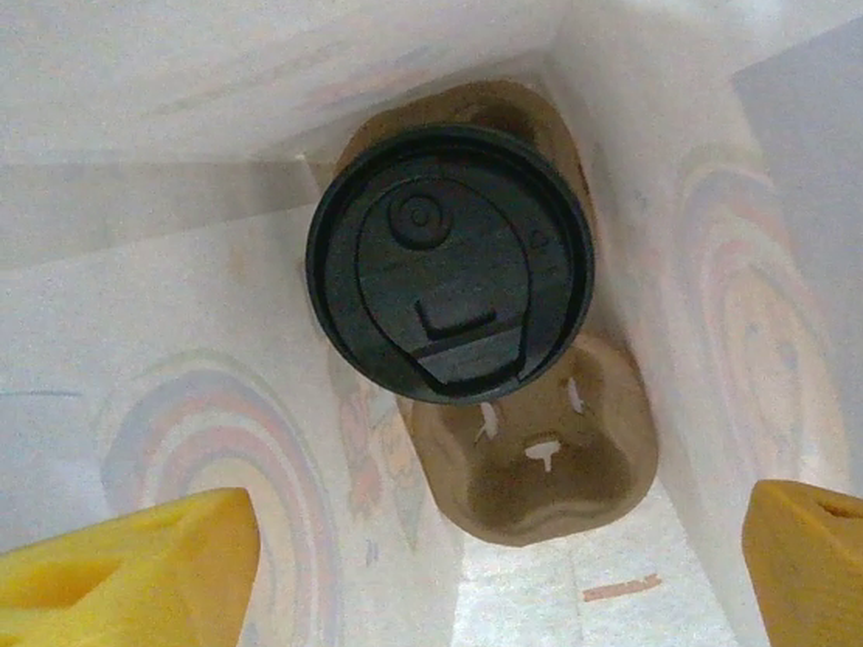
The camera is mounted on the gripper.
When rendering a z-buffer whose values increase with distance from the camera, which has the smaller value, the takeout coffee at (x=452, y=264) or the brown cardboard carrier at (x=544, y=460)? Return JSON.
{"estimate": "the takeout coffee"}
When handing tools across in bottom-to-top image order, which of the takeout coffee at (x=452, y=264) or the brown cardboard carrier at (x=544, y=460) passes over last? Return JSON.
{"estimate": "the takeout coffee"}
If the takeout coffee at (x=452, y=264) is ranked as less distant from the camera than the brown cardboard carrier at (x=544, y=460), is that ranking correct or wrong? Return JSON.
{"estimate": "correct"}
